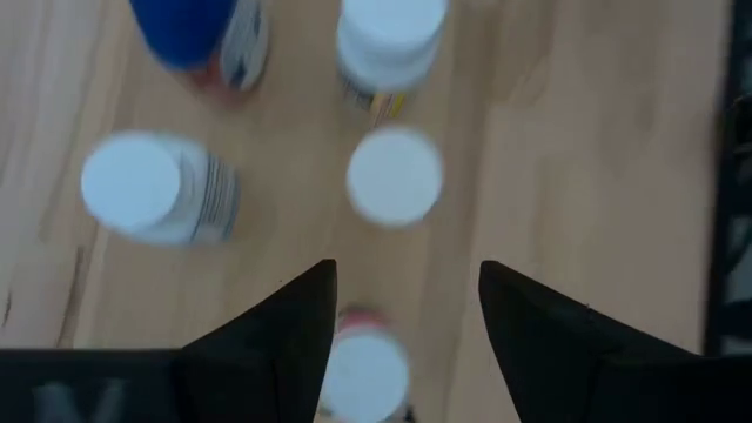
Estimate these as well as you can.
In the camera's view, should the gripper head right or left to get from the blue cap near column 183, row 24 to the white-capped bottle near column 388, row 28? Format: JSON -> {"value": "right"}
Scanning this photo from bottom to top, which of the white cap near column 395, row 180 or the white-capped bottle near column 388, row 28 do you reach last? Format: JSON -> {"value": "the white-capped bottle"}
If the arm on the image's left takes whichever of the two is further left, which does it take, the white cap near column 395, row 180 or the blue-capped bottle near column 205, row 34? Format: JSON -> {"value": "the blue-capped bottle"}
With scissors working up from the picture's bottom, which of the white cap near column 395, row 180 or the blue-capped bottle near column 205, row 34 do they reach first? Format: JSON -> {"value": "the white cap"}
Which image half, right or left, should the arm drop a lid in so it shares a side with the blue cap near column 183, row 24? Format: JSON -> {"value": "left"}
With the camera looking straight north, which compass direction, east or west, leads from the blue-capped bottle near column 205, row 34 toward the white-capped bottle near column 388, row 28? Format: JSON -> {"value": "east"}
